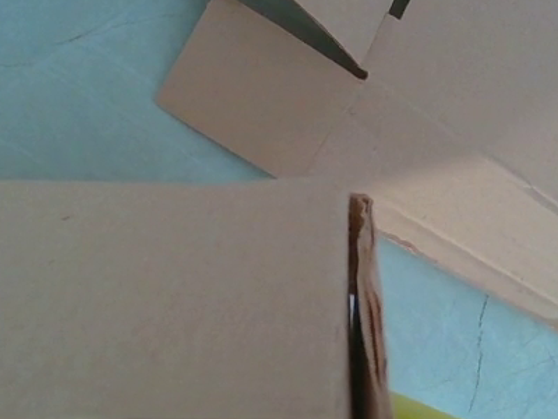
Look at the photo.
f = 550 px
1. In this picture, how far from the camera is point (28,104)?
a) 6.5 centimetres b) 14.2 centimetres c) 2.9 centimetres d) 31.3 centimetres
b) 14.2 centimetres
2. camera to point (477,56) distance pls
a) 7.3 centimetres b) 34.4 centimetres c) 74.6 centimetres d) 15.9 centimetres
d) 15.9 centimetres
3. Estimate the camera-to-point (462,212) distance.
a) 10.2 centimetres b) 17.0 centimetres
b) 17.0 centimetres
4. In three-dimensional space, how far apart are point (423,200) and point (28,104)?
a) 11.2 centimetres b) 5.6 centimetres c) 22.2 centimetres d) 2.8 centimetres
a) 11.2 centimetres
